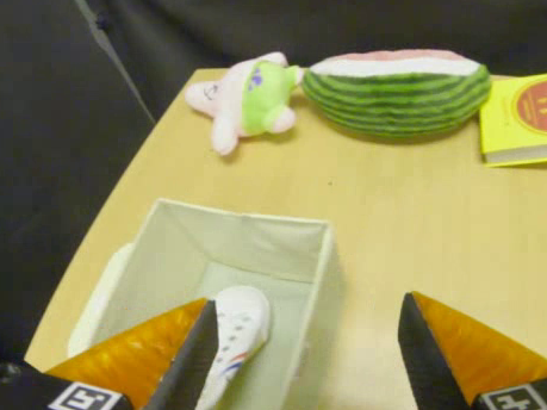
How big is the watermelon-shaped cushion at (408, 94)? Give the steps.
True size ≈ 28.0 cm
Endpoints: (305, 94), (488, 94)
Apparent size = 488 - 305 = 183 px
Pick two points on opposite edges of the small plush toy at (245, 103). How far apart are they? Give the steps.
True size ≈ 16.2 cm
Endpoints: (214, 118), (302, 78)
Apparent size = sqrt((302 - 214)^2 + (118 - 78)^2) = 97 px
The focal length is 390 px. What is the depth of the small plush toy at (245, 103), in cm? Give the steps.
Distance from the camera = focal length * true size / apparent size = 390 * 16.2 / 97 = 65.1 cm
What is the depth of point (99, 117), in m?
0.922
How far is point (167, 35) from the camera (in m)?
0.780
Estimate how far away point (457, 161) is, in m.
0.555
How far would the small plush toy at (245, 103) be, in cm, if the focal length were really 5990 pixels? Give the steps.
Distance from the camera = focal length * true size / apparent size = 5990 * 16.2 / 97 = 1000.4 cm
